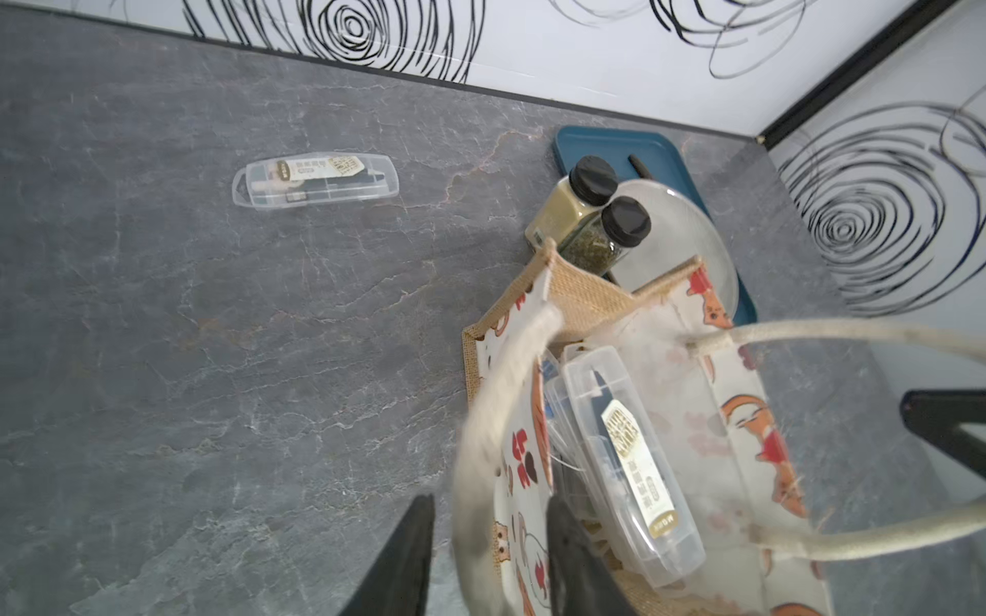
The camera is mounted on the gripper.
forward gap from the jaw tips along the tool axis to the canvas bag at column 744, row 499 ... 8.3 centimeters
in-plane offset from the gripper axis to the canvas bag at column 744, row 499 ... Right: 16.3 centimeters, down: 11.1 centimeters
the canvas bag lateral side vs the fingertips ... Right
